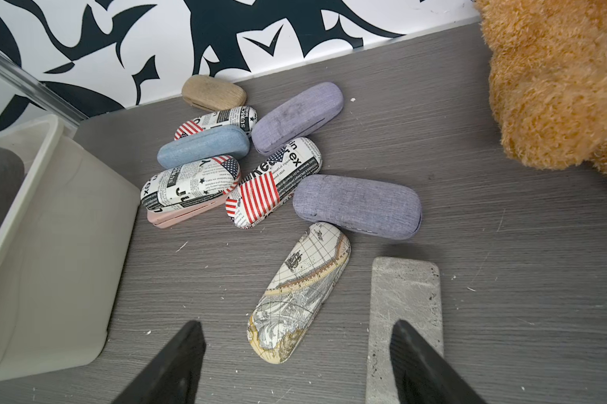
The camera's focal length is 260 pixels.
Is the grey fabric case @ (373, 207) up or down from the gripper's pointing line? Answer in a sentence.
The gripper should go down.
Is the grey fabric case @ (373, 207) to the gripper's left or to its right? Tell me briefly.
Right.
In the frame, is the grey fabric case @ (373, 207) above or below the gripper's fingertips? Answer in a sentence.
In the frame, the grey fabric case @ (373, 207) is above the gripper's fingertips.
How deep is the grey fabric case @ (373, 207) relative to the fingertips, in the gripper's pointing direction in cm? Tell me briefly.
20 cm more.
